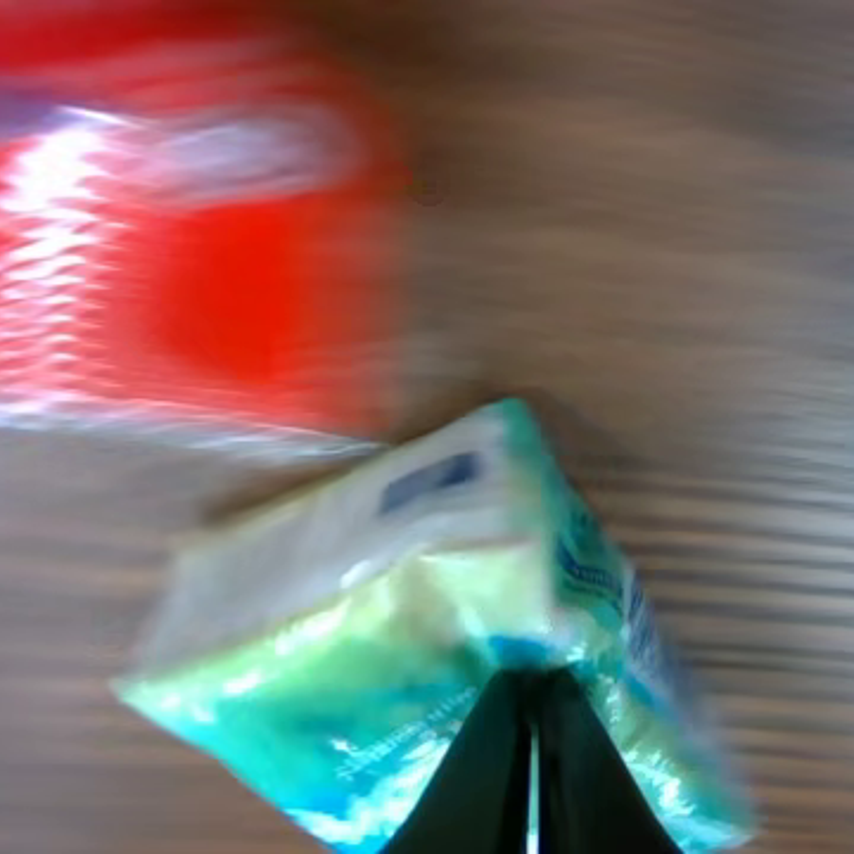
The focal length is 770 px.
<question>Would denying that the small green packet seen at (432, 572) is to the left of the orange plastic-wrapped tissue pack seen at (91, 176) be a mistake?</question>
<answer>No.</answer>
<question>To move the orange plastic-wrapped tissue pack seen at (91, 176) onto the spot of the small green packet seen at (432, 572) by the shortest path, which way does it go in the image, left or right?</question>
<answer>Right.</answer>
